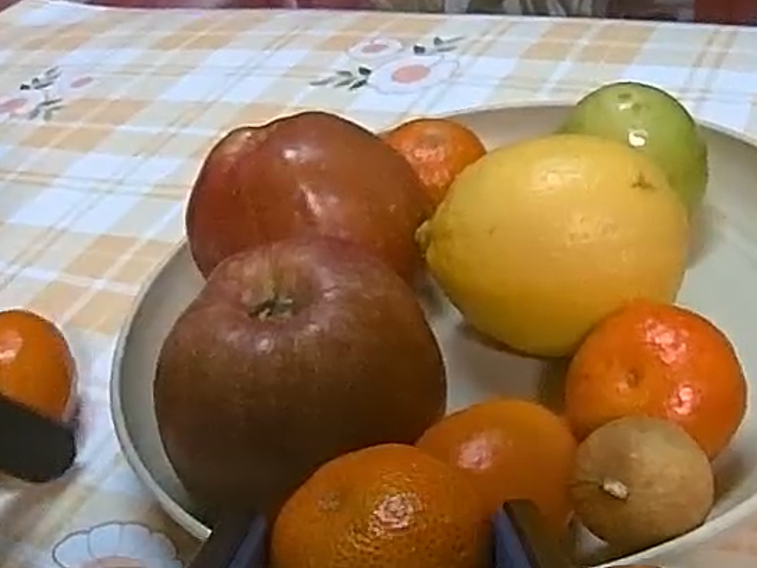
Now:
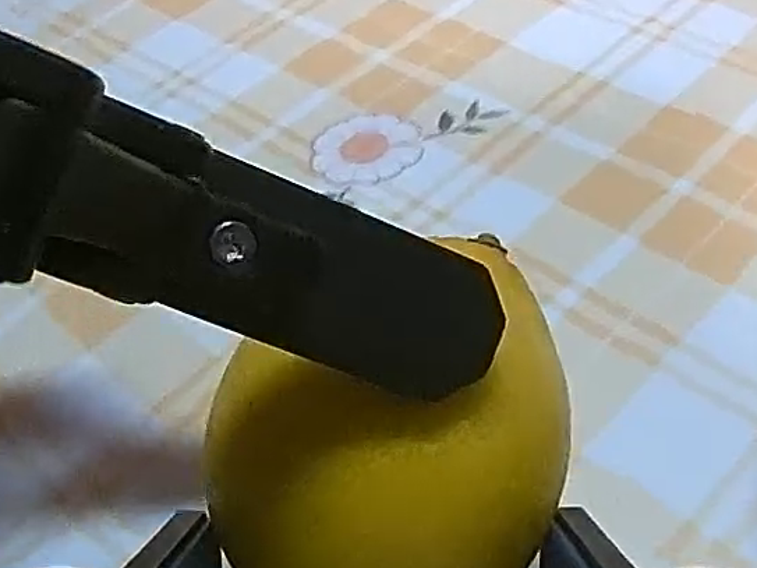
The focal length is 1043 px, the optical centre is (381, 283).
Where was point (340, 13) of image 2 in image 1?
out of view
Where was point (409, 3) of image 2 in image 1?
out of view
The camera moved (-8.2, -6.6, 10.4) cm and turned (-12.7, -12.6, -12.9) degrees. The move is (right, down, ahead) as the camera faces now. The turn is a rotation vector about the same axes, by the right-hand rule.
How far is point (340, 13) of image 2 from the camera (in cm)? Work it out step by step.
Match in image 1: out of view, so can't triangulate
Depth by eye ≈ 32.9 cm
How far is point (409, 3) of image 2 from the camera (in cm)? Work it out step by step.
Match in image 1: out of view, so can't triangulate
Depth by eye ≈ 32.7 cm
